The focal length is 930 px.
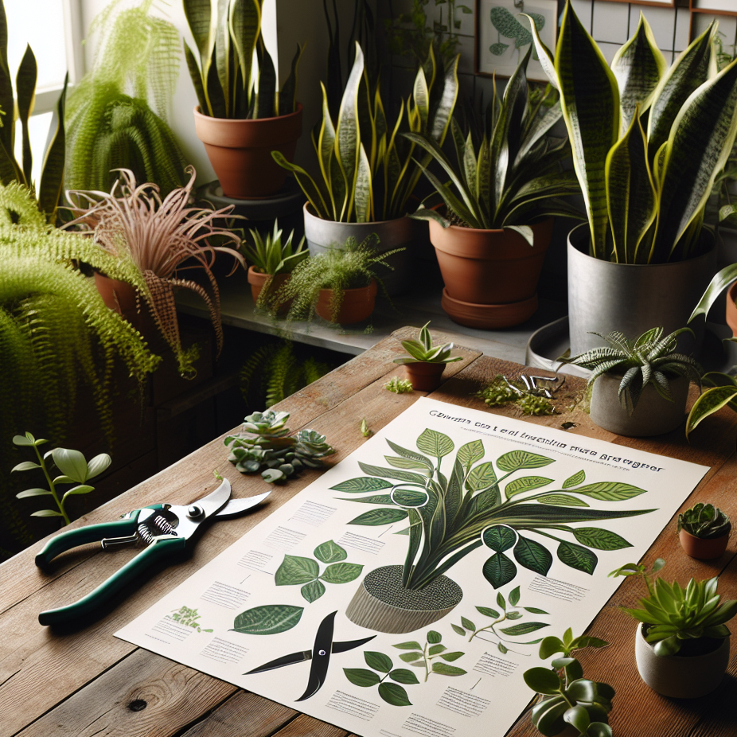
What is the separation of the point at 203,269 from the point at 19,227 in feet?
1.50

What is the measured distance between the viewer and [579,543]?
1.07 meters

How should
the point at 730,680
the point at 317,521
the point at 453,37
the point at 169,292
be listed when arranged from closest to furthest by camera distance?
the point at 730,680 → the point at 317,521 → the point at 169,292 → the point at 453,37

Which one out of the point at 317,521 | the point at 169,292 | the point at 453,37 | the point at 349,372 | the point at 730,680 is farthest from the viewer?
the point at 453,37

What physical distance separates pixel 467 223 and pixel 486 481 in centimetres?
95

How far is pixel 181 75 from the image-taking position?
249cm

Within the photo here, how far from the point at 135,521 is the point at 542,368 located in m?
0.82

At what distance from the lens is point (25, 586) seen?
1.02 m

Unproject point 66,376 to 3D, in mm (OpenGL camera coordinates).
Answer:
(-575, -14, -1774)

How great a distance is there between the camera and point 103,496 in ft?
6.84

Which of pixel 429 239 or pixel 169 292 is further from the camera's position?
pixel 429 239

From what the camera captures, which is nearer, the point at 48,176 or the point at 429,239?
the point at 48,176

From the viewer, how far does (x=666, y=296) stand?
65.3 inches

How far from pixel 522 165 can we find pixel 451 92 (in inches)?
10.5

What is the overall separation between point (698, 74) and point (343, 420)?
0.87 meters

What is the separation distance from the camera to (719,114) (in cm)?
150

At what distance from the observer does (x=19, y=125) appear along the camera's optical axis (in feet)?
8.15

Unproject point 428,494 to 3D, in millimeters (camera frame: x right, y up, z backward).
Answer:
(75, -157, -1164)

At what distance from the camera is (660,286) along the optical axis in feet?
5.41

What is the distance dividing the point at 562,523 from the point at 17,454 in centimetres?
107

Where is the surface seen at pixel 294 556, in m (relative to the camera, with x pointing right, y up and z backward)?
(-0.08, -0.21, -1.06)

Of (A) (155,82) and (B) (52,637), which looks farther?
(A) (155,82)

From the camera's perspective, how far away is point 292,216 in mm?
2414
